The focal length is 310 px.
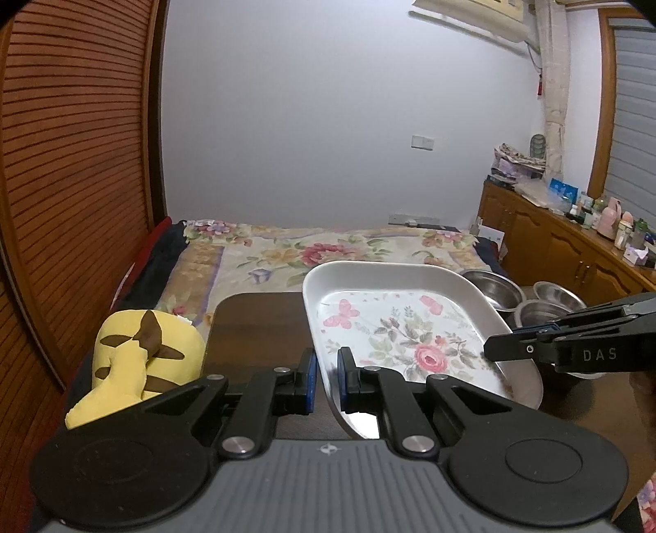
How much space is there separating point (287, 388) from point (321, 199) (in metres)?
2.10

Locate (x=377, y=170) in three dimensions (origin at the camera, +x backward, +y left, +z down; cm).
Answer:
(-203.5, -33.0, -80.7)

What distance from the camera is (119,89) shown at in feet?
2.00

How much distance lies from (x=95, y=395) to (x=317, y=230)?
1.25m

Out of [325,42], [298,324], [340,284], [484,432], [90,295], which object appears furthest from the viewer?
[325,42]

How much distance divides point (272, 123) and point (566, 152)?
82.99 inches

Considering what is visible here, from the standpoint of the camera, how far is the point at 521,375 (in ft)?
0.58

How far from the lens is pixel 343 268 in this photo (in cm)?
22.4

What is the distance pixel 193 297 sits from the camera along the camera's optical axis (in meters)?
0.84

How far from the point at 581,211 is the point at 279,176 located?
80.63 inches

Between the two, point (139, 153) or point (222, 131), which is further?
point (222, 131)

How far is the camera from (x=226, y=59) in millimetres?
1491

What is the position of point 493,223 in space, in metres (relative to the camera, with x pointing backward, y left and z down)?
(-2.058, -1.230, -0.468)

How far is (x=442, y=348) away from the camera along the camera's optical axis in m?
0.20

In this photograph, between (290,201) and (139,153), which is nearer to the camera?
(139,153)

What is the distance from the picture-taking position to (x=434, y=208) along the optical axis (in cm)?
222.0

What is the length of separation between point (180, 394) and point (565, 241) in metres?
1.88

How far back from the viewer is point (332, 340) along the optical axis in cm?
18.9

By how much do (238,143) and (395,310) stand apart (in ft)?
6.50

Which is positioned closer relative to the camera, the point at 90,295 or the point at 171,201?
the point at 90,295

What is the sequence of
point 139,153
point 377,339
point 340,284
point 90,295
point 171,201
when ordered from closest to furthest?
point 377,339, point 340,284, point 90,295, point 139,153, point 171,201

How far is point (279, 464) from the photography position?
0.177 feet

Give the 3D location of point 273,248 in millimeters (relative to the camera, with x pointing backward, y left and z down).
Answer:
(-1236, 237, -152)
